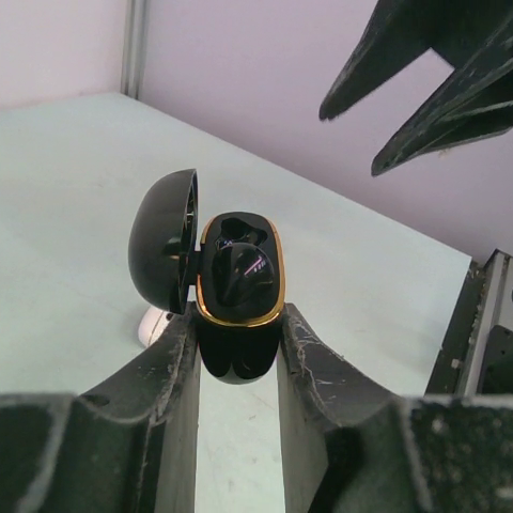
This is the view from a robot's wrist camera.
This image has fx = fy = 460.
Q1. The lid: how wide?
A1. Somewhere near 1.6 cm.

